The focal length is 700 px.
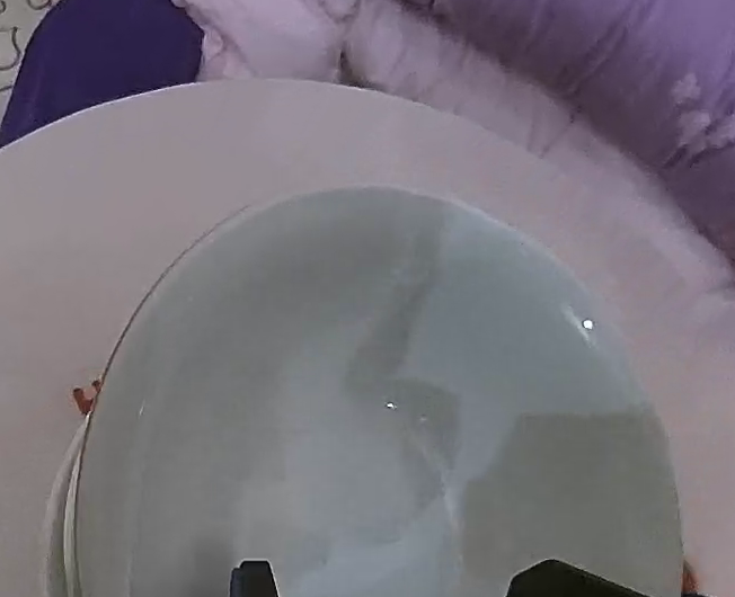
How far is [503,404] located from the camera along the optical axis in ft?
0.572

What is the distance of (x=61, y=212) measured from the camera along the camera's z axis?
281 millimetres

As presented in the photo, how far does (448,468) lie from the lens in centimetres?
17.4

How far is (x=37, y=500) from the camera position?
206 mm

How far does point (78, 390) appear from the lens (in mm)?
235

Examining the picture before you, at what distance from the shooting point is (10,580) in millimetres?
187
